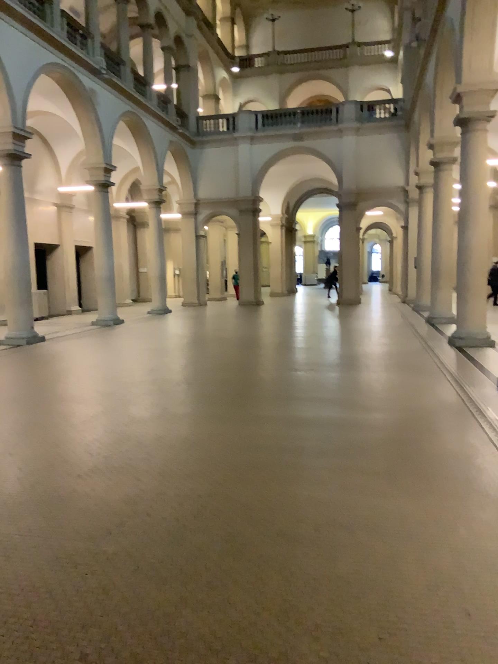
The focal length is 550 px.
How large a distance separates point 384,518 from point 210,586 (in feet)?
3.95

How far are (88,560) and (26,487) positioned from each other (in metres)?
1.23

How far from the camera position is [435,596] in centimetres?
253

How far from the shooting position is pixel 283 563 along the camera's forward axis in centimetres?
284

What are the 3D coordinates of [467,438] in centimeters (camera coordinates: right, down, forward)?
(187, 97, 470)

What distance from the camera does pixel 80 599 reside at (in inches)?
101

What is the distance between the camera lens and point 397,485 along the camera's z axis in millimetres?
3797

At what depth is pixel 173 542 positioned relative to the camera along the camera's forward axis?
3070mm

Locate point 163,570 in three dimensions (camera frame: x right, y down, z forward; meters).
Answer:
(-0.43, 1.24, 2.78)

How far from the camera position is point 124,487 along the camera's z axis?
3.85 m

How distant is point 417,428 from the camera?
196 inches

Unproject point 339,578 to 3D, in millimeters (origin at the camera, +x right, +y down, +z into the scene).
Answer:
(451, 1245, 2697)

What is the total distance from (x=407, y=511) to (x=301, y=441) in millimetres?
1481

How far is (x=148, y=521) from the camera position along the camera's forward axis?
3328mm

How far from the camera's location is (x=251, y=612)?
8.04 feet
